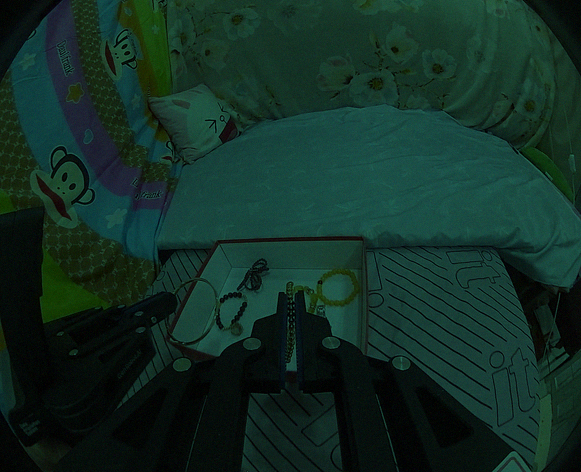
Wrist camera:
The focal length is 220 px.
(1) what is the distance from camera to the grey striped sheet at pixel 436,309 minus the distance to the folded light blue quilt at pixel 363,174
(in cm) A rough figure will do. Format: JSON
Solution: {"answer_cm": -22}
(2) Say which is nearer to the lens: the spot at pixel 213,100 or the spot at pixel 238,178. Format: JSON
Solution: {"answer": "spot at pixel 238,178"}
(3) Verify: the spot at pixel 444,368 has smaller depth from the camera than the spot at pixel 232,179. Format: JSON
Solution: {"answer": true}
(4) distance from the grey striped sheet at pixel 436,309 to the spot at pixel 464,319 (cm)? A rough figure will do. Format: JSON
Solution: {"answer_cm": 5}
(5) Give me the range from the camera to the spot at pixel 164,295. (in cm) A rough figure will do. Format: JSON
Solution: {"answer_cm": 17}
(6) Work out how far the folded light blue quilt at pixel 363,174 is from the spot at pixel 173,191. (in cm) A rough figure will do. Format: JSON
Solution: {"answer_cm": 53}
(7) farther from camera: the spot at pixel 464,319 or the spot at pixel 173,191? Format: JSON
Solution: {"answer": "spot at pixel 173,191"}
